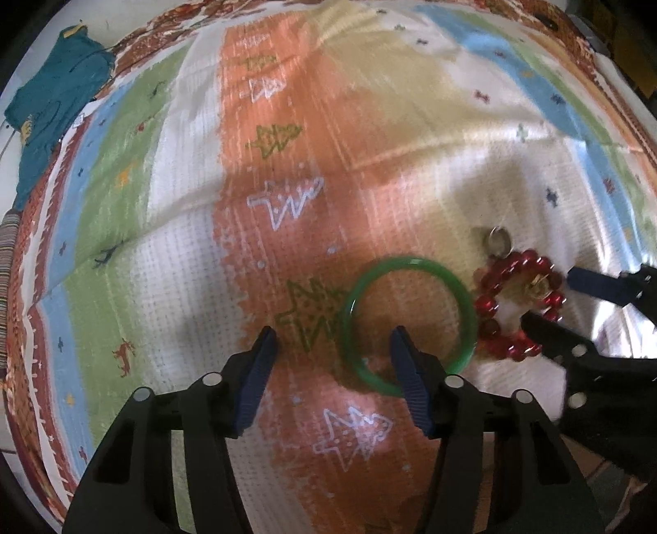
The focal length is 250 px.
1. how far away is the striped blanket at column 287, row 102 from the camera in this shot
Measure in centimeters. Leave out the unit.
16.7
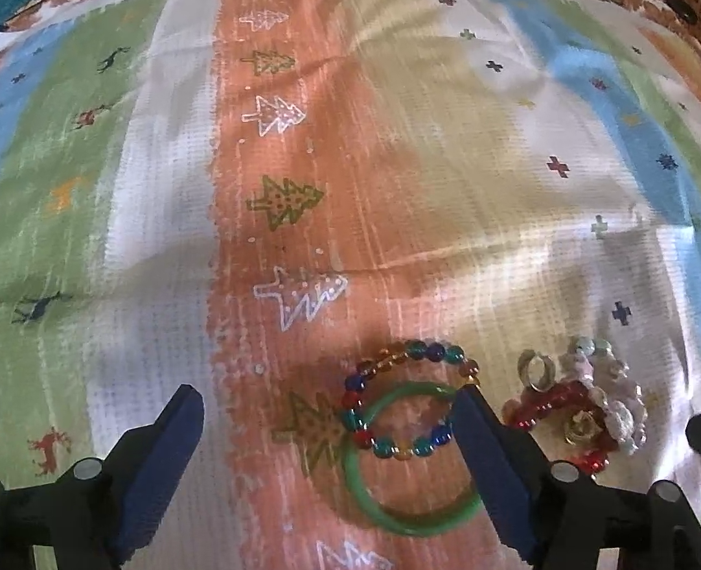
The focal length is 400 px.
2. how far away is the spot at pixel column 359, row 9 from the camera in this shot
Measure in centimeters. Leave out the unit.
31.1
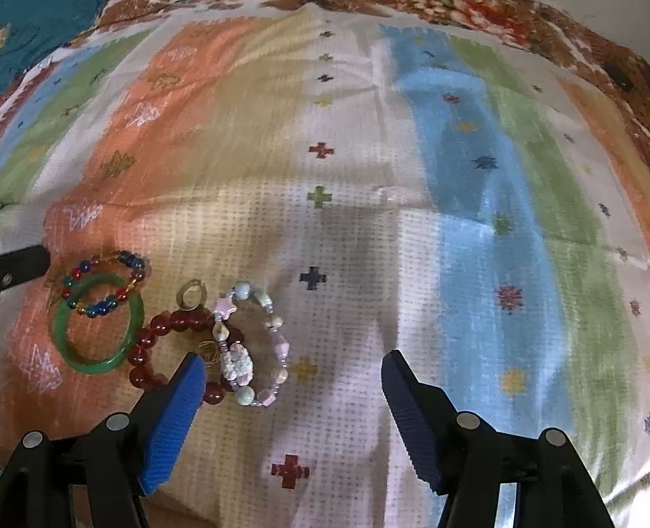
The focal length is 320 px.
3. how far away is the spot at pixel column 117, row 103 from the camera in this shot
Measure in centimeters. Leave out the unit.
27.8
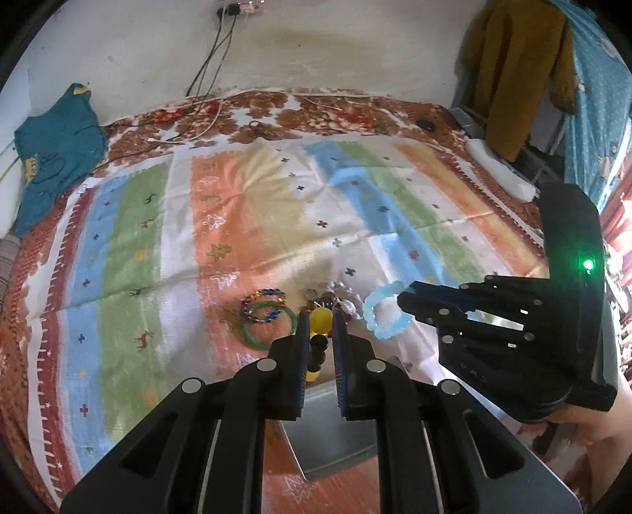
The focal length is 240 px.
4. how far away is the spot at pixel column 431, row 206 from the camera in this shot
Measure in centimeters. Leave out the unit.
55.2
